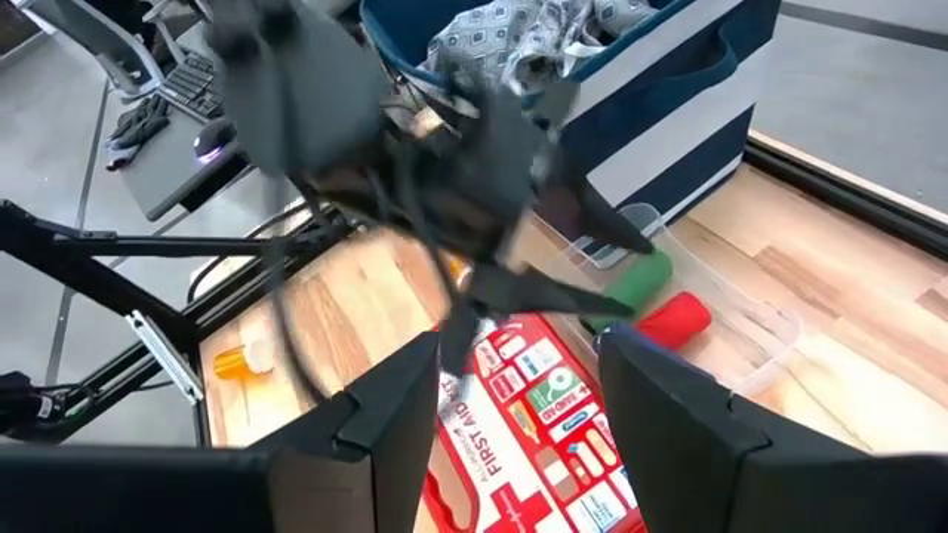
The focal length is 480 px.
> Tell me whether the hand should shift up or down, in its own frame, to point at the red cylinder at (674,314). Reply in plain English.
In the gripper's frame, the vertical direction toward the red cylinder at (674,314) is down.
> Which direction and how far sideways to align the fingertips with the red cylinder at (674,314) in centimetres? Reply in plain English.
Probably 17.1 cm to the right.
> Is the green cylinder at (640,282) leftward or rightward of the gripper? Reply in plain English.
Looks like right.
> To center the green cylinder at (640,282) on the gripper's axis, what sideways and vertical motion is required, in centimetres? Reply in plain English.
To line the gripper up with the green cylinder at (640,282) in its own frame, it should move 15.3 cm to the right and 12.3 cm down.
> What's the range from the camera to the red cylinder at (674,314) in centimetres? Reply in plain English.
The camera is 43.6 cm from the red cylinder at (674,314).
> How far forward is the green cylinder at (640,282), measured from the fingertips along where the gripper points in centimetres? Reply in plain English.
It's 34.5 cm.
